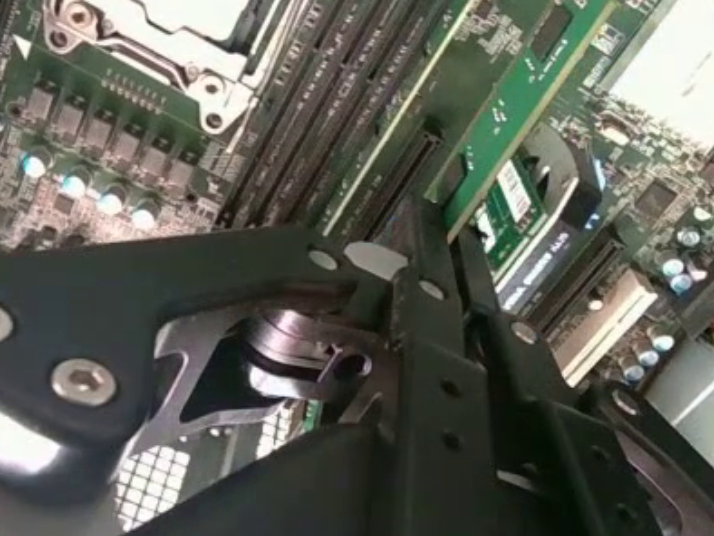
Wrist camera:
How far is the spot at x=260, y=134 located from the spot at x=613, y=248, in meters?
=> 0.136 metres.
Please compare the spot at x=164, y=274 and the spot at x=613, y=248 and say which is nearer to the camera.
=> The spot at x=164, y=274.
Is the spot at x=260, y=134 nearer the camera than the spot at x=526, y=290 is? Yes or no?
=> No.
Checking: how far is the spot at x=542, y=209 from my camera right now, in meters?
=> 0.195 metres.
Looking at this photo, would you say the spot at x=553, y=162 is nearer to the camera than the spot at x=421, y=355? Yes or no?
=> No.
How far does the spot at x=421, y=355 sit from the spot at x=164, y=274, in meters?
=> 0.036 metres.
